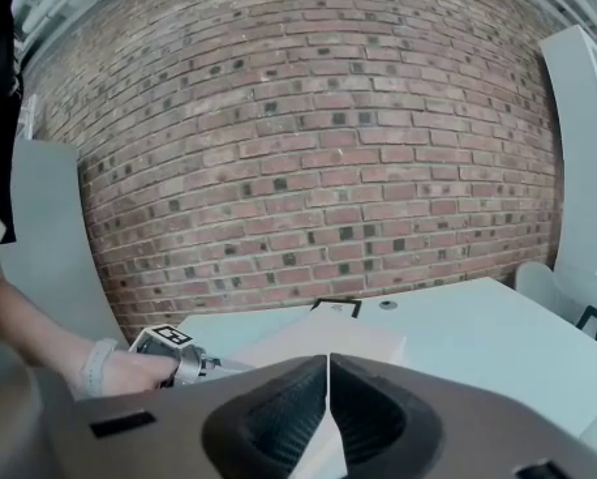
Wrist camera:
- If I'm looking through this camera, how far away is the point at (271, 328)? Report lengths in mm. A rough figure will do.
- 577 mm
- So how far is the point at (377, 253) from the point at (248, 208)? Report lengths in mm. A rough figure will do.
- 445 mm
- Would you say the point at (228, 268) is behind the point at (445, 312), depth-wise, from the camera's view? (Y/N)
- Y
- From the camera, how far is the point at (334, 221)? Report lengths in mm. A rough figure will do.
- 611 mm
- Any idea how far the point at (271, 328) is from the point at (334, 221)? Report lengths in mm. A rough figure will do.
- 389 mm
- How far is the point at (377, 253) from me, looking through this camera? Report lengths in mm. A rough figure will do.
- 621 mm
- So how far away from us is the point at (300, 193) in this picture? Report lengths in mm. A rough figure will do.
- 601 mm
